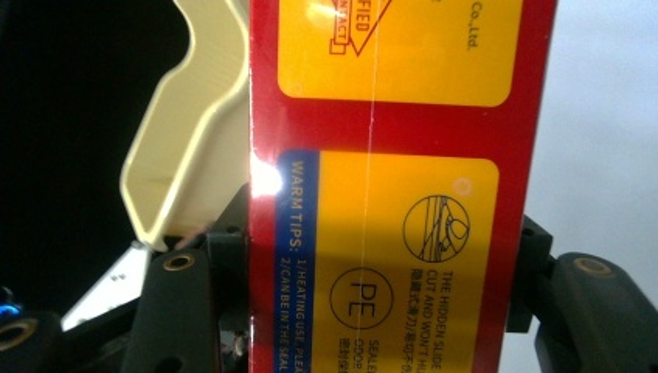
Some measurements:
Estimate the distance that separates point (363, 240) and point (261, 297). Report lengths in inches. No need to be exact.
I'd say 1 in.
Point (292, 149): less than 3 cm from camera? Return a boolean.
False
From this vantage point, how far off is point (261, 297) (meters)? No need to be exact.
Estimated at 0.07 m.
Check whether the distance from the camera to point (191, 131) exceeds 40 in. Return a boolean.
False
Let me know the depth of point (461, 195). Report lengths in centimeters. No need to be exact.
Depth: 7 cm.
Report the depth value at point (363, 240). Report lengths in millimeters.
71 mm.
